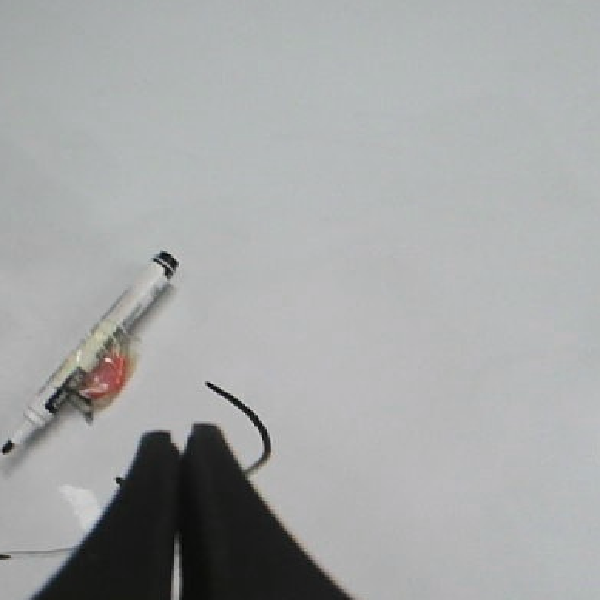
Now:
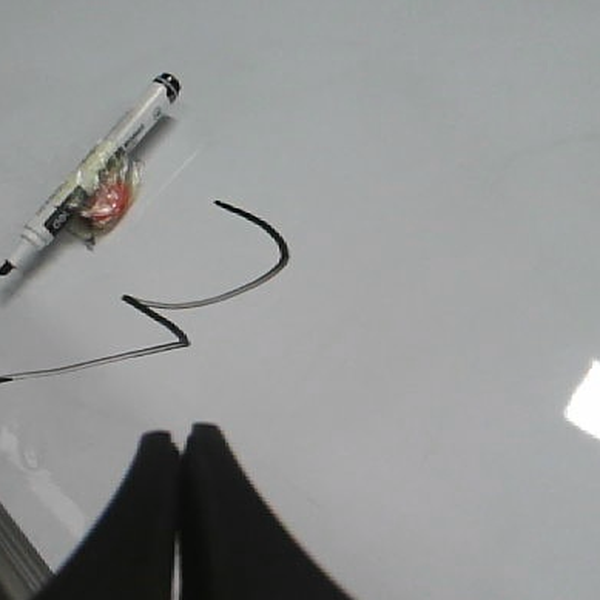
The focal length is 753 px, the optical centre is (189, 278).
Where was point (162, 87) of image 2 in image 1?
[160, 267]
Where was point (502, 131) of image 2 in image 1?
[476, 335]
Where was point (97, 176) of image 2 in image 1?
[96, 356]
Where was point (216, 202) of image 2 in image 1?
[207, 384]
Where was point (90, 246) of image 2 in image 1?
[88, 419]
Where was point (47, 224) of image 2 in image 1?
[47, 404]
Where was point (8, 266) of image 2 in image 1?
[10, 445]
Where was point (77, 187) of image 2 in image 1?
[77, 367]
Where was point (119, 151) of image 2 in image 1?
[117, 331]
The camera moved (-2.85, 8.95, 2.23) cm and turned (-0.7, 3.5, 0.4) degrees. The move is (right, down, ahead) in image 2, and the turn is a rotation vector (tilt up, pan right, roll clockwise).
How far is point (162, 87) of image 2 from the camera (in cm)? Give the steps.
Match in image 1: (160, 267)
Lens distortion: small
With the camera's turn undone = (160, 267) rotated by (0.7, -3.5, -0.4) degrees = (114, 258)
Shift in y = 258 − 87 = 171 px
Pixels from centre = 258 − 278 = -20 px
Depth = (focal length × move down − pixels from centre × move ahead) / shift = (753 × 8.95 − (-20) × 2.23) / 171 = (6739.35 − (-44.6)) / 171 = 6783.95 / 171 = 39.7 cm
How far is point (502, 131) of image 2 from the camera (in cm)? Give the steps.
Match in image 1: (476, 335)
Lens distortion: small
With the camera's turn undone = (476, 335) rotated by (0.7, -3.5, -0.4) degrees = (425, 323)
Shift in y = 323 − 131 = 192 px
Pixels from centre = 323 − 278 = 45 px
Depth = (focal length × move down − pixels from centre × move ahead) / shift = (753 × 8.95 − 45 × 2.23) / 192 = (6739.35 − 100.35) / 192 = 6639 / 192 = 34.6 cm
